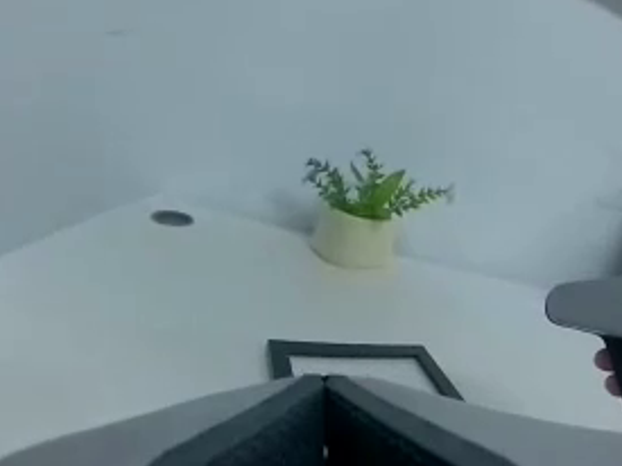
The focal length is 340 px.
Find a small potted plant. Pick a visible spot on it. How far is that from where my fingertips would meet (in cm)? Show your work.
Where the fingertips would meet: at (344, 365), depth ≈ 11.0 cm
Small potted plant: at (353, 234), depth ≈ 49.0 cm
Ahead = object depth − fingertip depth = 49.0 − 11.0 = 38.0 cm
Right of the fingertips ≈ 4.0 cm
Down from the fingertips ≈ -1.6 cm
Straight-line distance = √(ahead² + right² + down²) = √(38.0² + 4.0² + (-1.6)²) = 38.2 cm
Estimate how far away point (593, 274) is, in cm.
60.1
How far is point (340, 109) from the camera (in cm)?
56.5
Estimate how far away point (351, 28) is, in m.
0.53
